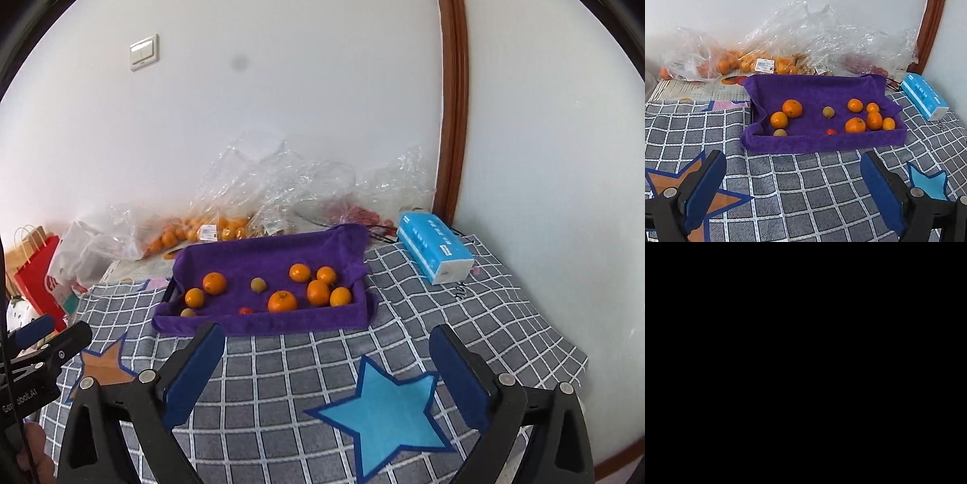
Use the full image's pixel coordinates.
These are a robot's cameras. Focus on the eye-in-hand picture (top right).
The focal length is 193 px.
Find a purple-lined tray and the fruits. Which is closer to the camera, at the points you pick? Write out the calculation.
Purple-lined tray: at (822, 144), depth ≈ 33.8 cm
Fruits: at (792, 108), depth ≈ 39.1 cm
Compare the depths: 33.8 < 39.1
Closer: purple-lined tray
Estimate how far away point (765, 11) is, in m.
0.537
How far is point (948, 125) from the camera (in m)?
0.431
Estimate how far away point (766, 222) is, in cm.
22.7
